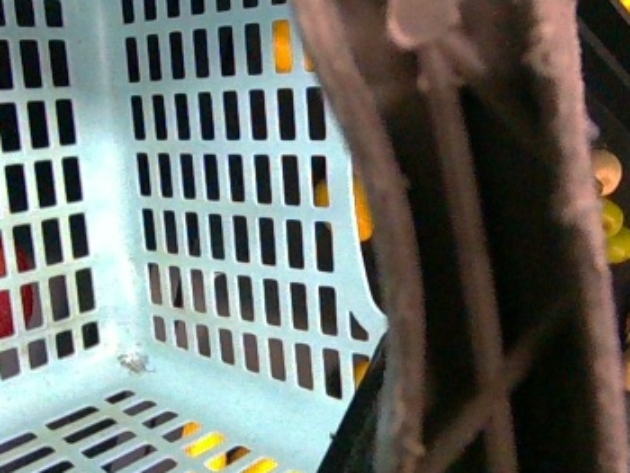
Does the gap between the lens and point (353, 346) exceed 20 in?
No.
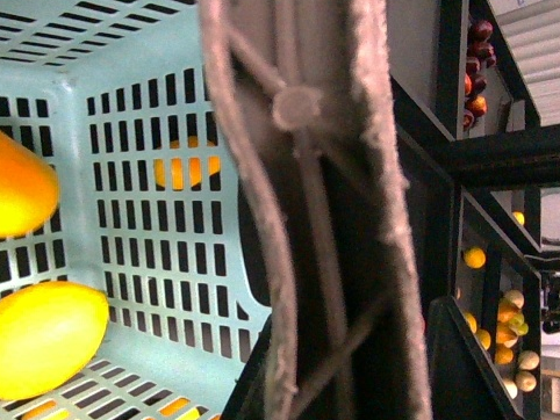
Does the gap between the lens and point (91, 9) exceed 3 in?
Yes.
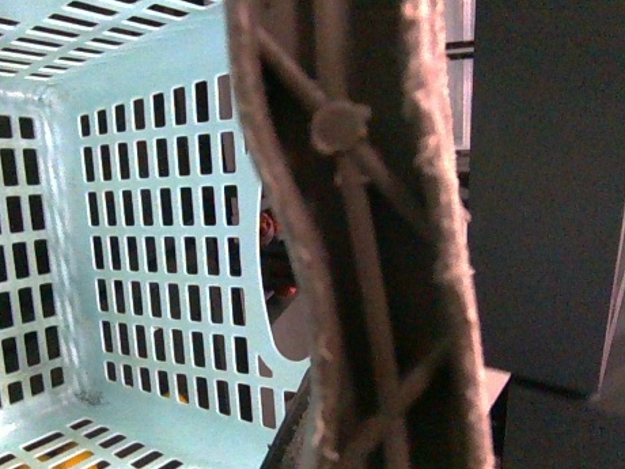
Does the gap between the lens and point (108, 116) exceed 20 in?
No.
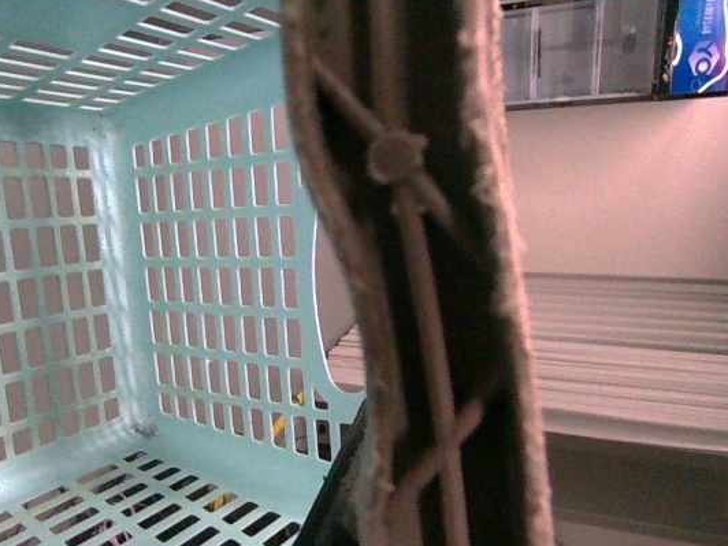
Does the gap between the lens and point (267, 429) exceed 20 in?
No.
